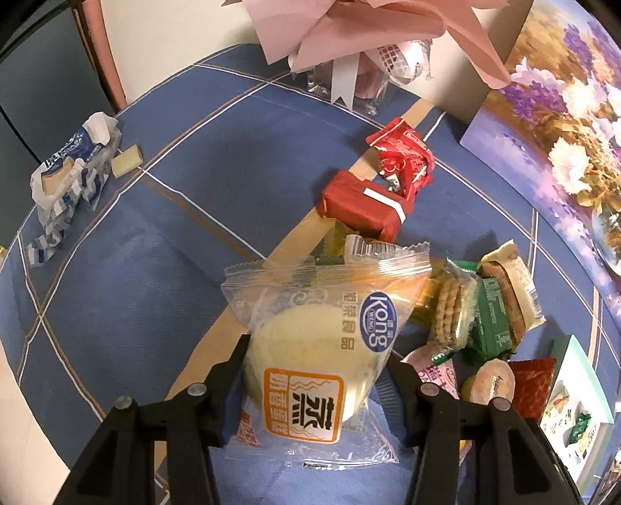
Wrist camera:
I need to know which is nearer the camera, the blue checked tablecloth located at (152,246) or the orange label located at (304,406). Tell me briefly.
=> The orange label.
Please tell me the depth of the dark red paper-wrapped block located at (363,207) as seen from the camera. Tell me briefly.
=> 210 millimetres from the camera.
Pixel (337,377) and the dark red paper-wrapped block located at (363,207): distance? Tell me briefly.
=> Around 162 millimetres, point to point.
how far away is pixel (388,298) from the camera in this shot
Tell me briefly.
=> Close to 83 millimetres.
I'd like the distance from the camera to the shiny red foil candy wrapper located at (403,155). Tell me briefly.
=> It's roughly 216 millimetres from the lens.
Which is closer: pixel (283,471), pixel (512,192)? Tell me briefly.
=> The nearer one is pixel (283,471).
quick q: pixel (418,89) farther from cam than pixel (354,491)?
=> yes
I want to know how far pixel (456,320) is from the camera. Tell me briefly.
=> Close to 147 millimetres.
